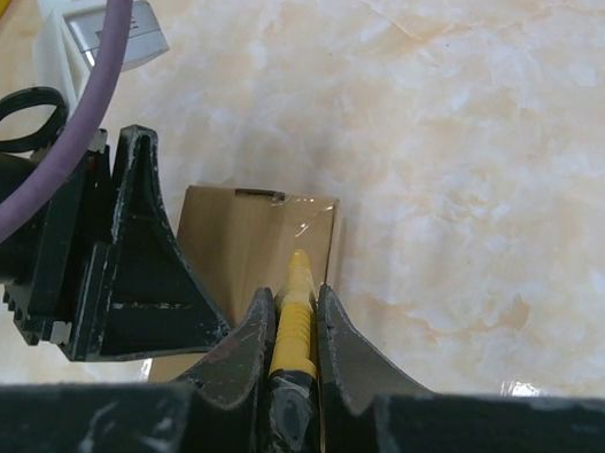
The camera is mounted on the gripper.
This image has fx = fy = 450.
1. From where this photo was taken, how far away is the spot at pixel (334,153) in inches?
12.4
2. Please determine how far apart the spot at pixel (334,153) and the spot at pixel (305,295) are. In inches, please.
7.6
3. What is the distance between the camera and the spot at pixel (161,225) in inches?
8.0
